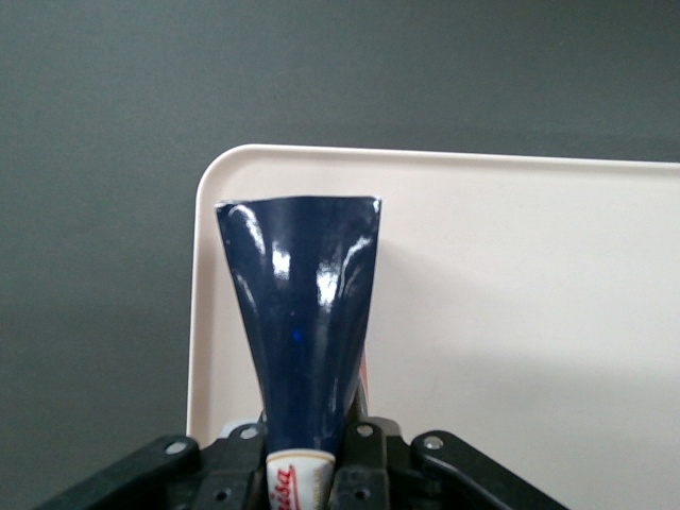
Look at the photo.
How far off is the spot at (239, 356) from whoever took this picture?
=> 9.6 in
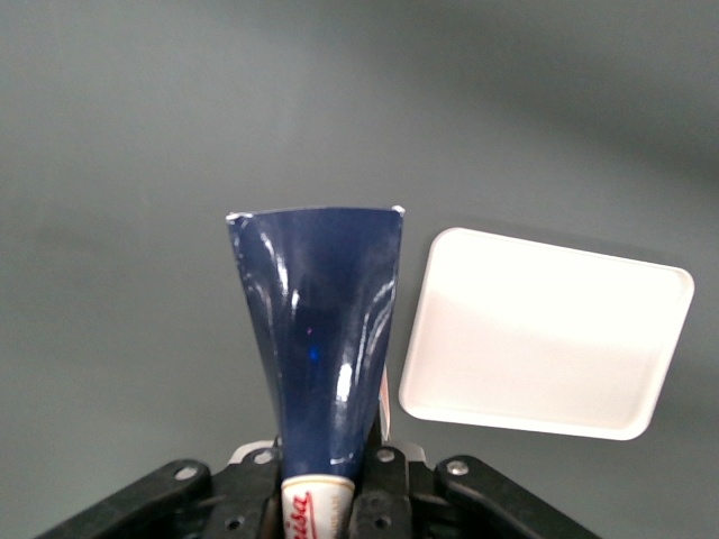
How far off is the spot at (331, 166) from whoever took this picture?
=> 19.8 in
